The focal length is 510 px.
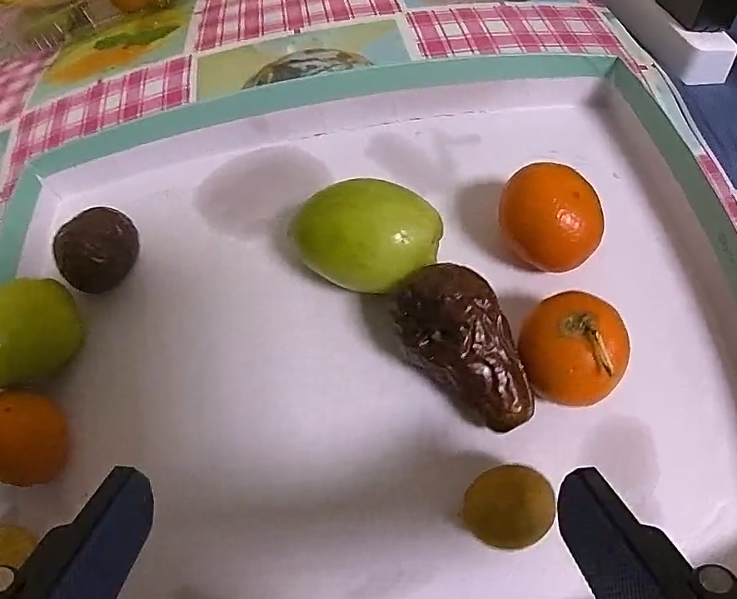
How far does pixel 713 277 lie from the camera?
0.17 meters

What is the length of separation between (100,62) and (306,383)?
265 millimetres

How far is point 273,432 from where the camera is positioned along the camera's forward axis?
0.16 metres

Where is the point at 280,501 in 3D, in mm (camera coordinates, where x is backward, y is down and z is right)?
(-152, 64, -28)

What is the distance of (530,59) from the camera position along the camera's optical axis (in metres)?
0.21

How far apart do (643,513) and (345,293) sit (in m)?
0.13

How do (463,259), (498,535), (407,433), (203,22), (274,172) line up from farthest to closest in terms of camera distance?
1. (203,22)
2. (274,172)
3. (463,259)
4. (407,433)
5. (498,535)

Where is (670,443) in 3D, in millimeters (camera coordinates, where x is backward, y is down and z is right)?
(-151, 49, 106)

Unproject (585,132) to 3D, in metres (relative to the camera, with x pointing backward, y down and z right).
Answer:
(-0.221, -0.081, 0.104)

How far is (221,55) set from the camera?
0.854ft

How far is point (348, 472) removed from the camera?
156 mm

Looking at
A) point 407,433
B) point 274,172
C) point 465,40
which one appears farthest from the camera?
point 465,40

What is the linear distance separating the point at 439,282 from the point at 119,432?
12.4cm

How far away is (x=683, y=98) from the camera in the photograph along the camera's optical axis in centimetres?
23.3

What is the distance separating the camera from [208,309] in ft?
0.61

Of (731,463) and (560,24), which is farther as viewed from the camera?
(560,24)

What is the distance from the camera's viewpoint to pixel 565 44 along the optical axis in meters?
0.25

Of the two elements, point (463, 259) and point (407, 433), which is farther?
point (463, 259)

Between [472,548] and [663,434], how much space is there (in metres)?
0.08

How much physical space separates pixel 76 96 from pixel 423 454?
0.938 feet

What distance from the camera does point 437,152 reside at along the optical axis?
218 mm

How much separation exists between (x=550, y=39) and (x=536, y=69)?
0.06m

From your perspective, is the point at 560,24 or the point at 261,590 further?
the point at 560,24
